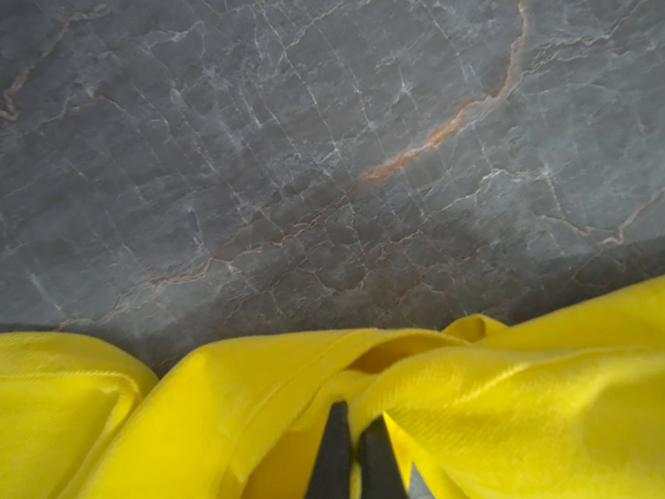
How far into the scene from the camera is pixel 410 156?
0.457 feet

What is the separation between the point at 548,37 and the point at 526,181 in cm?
6.1

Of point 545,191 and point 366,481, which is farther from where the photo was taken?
point 545,191

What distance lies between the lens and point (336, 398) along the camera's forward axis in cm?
10.3

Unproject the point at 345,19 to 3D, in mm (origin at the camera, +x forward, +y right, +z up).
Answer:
(130, 6, 93)

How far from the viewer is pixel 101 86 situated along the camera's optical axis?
5.24 inches

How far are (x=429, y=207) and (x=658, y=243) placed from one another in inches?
4.89

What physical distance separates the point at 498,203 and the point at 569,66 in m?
0.066

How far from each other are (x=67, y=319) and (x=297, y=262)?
0.113m

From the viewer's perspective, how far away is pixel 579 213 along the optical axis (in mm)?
145

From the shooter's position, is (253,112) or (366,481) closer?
(366,481)

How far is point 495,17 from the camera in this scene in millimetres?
130

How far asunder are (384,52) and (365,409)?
134 millimetres

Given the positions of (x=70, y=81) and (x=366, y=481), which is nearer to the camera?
(x=366, y=481)

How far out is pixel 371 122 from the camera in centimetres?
13.7

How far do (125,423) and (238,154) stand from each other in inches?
5.04

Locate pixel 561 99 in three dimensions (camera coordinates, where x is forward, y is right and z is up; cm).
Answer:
(13.6, 10.8, 6.6)

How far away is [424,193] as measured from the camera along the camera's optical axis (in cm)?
14.2

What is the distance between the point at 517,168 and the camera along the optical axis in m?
0.141

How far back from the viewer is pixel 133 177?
13.9 cm

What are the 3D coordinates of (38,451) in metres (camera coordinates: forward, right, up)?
(0.152, -0.143, -0.092)
